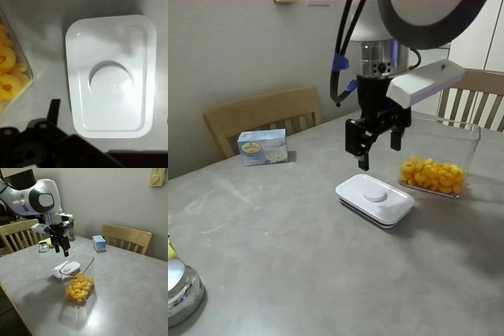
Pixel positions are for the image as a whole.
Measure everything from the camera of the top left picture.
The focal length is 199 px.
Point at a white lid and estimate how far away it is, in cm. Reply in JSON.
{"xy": [111, 116], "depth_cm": 30.1}
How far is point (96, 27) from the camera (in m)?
0.262
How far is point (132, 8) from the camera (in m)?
0.252
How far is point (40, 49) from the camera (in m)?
0.280
